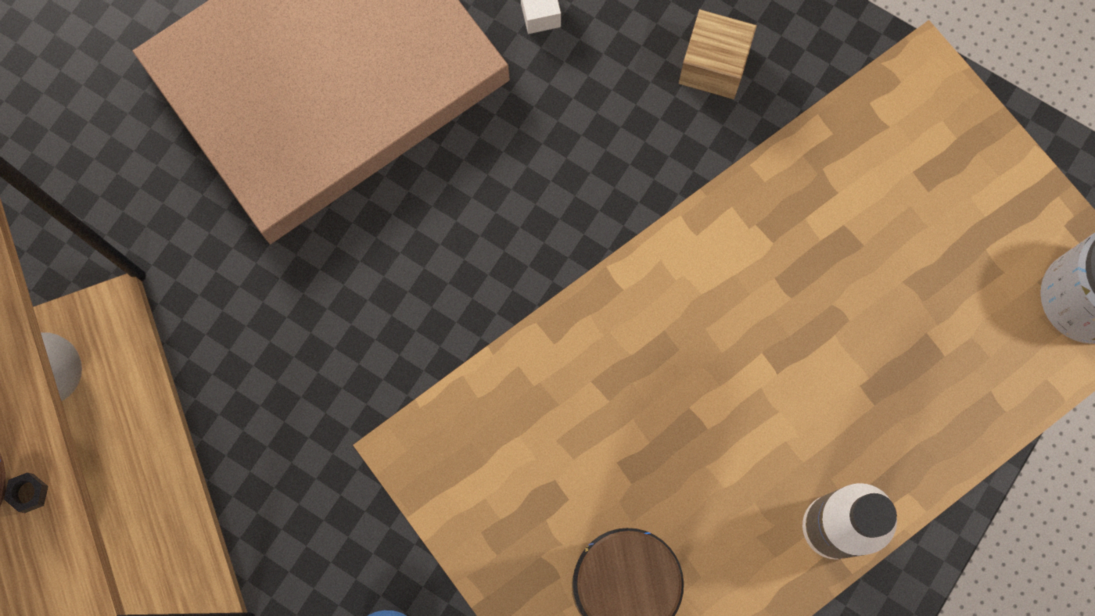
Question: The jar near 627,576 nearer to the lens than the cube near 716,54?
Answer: Yes

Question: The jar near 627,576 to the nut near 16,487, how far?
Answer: 401 mm

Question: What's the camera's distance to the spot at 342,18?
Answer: 1161 mm

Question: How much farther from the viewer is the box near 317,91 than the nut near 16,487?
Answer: 364 mm

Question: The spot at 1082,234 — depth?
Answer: 1153 mm

